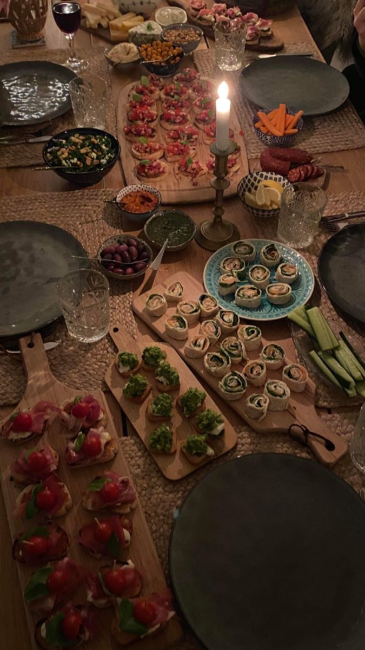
The small black bowl at [83, 175] farther than the appetizer platter at [240, 361] by? (Unit: metres) Just the number. 0.25
Would the dark grey ceramic plate at [294, 84] be more than 0.85 meters from the camera in this shot? Write 1 for yes and 0 for no. 1
what depth is the blue patterned ceramic plate at [265, 306] at
(Unit: metres) Just the number. 1.35
how far away is point [246, 445] from the camera in this shot
(Unit: metres) Just the number. 1.20
